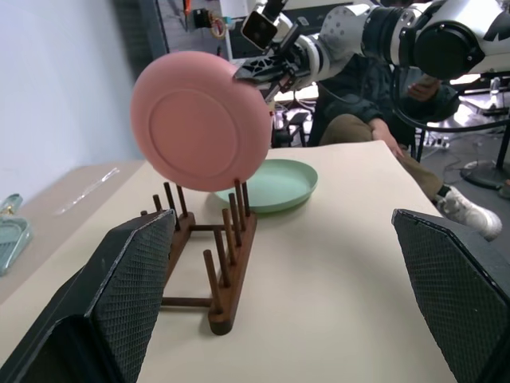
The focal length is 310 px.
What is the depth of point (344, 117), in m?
0.950
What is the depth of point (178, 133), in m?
0.387
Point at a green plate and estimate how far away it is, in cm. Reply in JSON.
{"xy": [282, 183], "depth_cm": 58.3}
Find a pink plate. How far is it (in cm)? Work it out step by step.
Location: (201, 123)
Opposite edges: (146, 68), (250, 175)
Span in the image = √((250 − 146)² + (175 − 68)²) = 149 px
True span ≈ 17.6 cm
Depth = focal length × true span / span in the image = 310 × 17.6 / 149 = 36.6 cm
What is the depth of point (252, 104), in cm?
35.4
